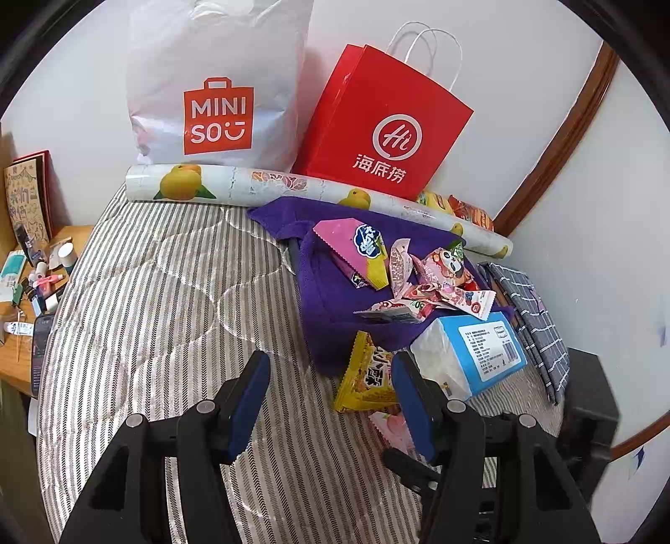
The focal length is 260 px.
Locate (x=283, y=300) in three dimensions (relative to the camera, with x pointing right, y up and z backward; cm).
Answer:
(-4.8, -1.0, -26.1)

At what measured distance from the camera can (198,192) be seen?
0.911 feet

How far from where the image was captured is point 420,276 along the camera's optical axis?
0.350 meters

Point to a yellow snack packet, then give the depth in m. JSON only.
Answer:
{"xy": [368, 377], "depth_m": 0.197}

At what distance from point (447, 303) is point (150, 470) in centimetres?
33.6

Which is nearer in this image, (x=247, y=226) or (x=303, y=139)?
(x=247, y=226)

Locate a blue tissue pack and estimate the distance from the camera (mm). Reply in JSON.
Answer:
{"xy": [472, 352], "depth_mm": 227}

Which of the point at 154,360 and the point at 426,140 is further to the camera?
the point at 426,140

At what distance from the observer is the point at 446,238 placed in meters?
0.453

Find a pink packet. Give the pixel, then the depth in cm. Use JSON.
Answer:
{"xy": [389, 423], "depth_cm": 18.3}

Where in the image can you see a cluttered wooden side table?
(25, 301)

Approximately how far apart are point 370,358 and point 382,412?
47 mm

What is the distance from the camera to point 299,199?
0.328 m

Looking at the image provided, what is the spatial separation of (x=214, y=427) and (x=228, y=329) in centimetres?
15.9

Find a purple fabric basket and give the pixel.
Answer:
(331,301)

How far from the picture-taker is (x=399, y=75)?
258mm

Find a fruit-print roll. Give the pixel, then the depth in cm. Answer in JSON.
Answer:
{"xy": [251, 184], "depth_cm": 29.8}

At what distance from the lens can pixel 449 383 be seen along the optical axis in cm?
22.3

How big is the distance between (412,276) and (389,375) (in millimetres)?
206

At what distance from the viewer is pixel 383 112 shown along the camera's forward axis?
12.07 inches

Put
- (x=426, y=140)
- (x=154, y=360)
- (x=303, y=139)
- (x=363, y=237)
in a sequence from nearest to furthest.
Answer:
(x=154, y=360)
(x=363, y=237)
(x=426, y=140)
(x=303, y=139)

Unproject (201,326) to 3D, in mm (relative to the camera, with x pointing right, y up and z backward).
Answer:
(-114, -31, -206)

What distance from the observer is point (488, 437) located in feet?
0.207
